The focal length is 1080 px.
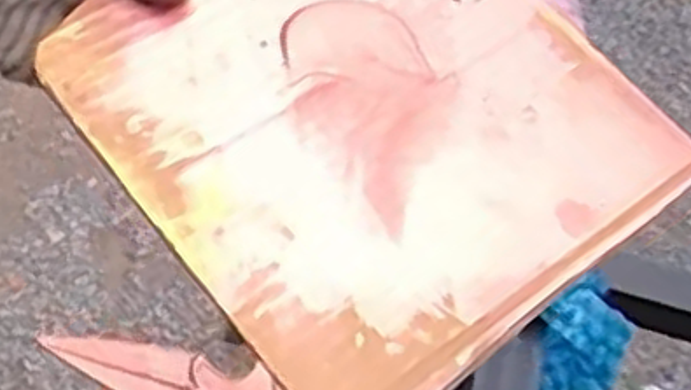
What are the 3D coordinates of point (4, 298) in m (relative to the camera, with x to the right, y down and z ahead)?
(-0.400, 0.122, 1.241)

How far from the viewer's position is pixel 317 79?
0.373 m

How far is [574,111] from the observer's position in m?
0.389

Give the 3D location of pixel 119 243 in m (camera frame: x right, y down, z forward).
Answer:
(-0.280, 0.061, 1.328)

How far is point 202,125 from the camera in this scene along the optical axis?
35.2 centimetres

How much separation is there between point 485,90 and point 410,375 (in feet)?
0.374

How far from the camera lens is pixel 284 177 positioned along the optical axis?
34.8 cm

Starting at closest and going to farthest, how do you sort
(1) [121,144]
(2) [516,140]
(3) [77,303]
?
(1) [121,144] → (2) [516,140] → (3) [77,303]

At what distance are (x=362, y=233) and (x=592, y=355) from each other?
24.2 centimetres

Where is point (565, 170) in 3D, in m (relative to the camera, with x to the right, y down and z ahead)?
(0.073, -0.008, 0.374)

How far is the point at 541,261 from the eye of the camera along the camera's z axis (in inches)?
14.10

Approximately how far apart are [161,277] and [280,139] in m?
0.967

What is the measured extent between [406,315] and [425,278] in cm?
1.5

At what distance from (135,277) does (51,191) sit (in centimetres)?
17.3

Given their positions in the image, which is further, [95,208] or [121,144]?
[95,208]

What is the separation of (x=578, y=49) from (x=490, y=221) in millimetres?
88

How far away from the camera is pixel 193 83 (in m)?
0.356

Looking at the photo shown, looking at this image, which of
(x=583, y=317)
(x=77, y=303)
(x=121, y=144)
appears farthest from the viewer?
(x=77, y=303)

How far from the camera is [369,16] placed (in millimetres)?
392

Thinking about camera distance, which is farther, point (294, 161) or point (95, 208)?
point (95, 208)

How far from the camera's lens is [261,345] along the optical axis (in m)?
0.316

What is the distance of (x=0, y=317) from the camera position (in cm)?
122.5

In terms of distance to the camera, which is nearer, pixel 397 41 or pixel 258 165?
pixel 258 165
